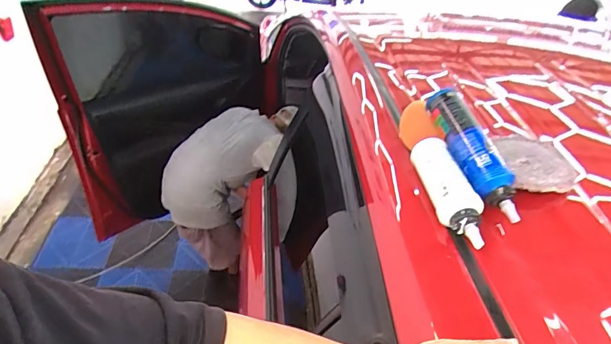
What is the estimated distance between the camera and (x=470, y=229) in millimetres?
559

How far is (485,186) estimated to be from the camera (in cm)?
59.7

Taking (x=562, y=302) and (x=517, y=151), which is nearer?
(x=517, y=151)

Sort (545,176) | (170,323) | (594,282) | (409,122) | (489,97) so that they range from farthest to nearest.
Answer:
(594,282) → (489,97) → (409,122) → (545,176) → (170,323)

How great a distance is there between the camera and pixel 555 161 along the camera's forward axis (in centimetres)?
67.6

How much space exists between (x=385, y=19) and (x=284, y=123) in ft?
2.303

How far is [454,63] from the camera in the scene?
259.1 cm

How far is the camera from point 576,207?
2.155 m

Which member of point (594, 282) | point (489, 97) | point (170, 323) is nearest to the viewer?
point (170, 323)

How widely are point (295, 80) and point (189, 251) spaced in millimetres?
1434

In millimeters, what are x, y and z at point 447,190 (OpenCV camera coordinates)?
(202, 26, 586)

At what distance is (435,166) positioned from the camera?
2.048ft

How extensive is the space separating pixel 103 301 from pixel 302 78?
185.2cm

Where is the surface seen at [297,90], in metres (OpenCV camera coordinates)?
(-0.042, -0.430, 2.161)

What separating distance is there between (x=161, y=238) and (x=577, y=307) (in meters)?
2.497

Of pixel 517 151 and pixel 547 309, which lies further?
pixel 547 309

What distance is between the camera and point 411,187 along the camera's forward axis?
92.10 inches

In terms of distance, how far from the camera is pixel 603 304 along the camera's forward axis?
2.024 m

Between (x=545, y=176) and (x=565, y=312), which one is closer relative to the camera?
(x=545, y=176)

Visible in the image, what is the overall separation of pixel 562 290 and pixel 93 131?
2.539 metres

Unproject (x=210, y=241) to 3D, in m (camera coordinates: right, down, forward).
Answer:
(-0.560, 0.407, 2.422)

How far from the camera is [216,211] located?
2.012 metres

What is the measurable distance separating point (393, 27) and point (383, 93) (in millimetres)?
531
